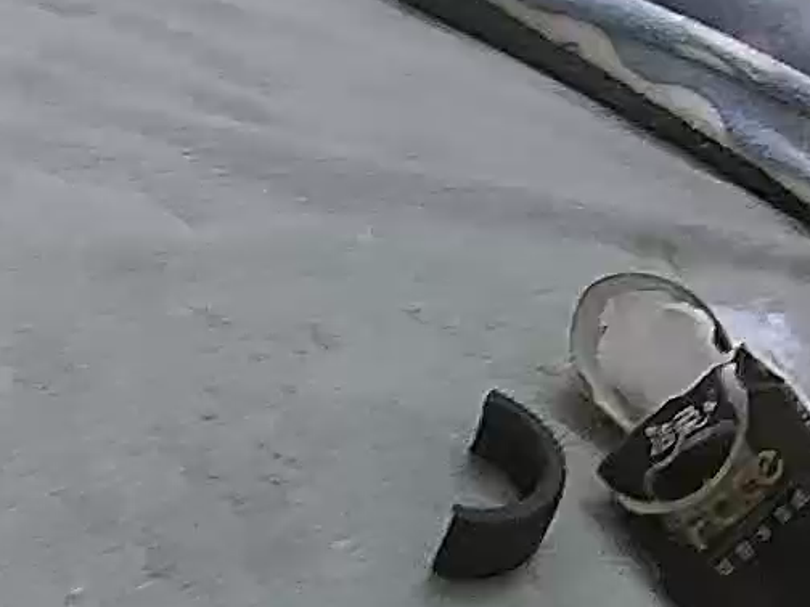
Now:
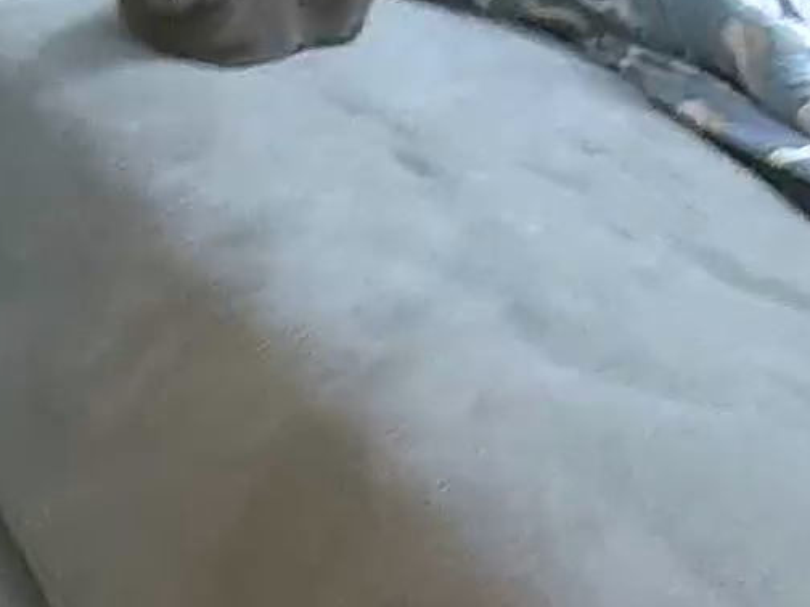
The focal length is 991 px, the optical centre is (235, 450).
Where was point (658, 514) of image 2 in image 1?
out of view
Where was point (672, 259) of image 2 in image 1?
[186, 191]
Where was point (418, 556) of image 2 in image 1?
out of view
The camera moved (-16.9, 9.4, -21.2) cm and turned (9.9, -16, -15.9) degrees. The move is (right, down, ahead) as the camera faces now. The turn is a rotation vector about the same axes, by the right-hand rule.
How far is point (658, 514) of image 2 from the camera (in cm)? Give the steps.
Match in image 1: out of view, so can't triangulate
Depth by eye ≈ 35.3 cm
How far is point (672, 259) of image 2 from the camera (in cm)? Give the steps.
Match in image 1: (186, 191)
Lens distortion: too large to triangulate
Depth by eye ≈ 54.7 cm
